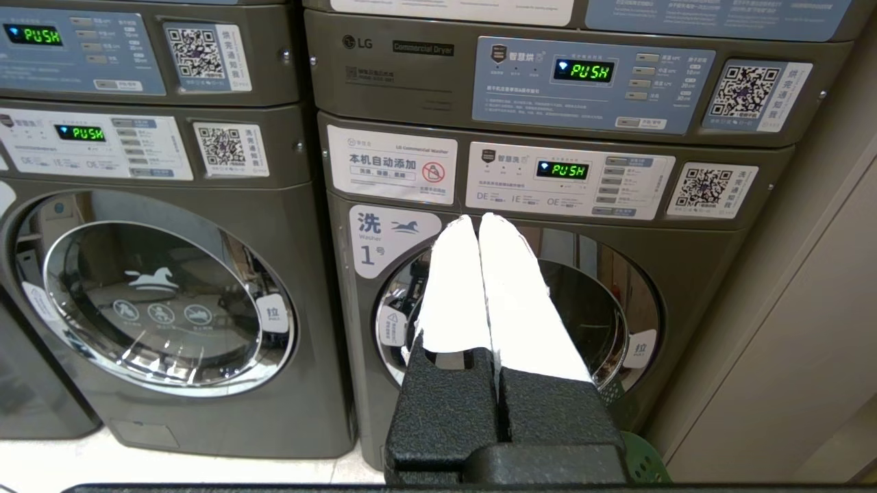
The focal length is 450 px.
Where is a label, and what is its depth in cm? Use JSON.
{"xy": [388, 165], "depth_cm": 65.7}
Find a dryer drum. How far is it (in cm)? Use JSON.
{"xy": [159, 288], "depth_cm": 87.2}
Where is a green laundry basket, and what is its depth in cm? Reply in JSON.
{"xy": [647, 470], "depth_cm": 97.3}
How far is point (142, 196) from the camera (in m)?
0.732
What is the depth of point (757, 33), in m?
0.513
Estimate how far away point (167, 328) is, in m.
0.936
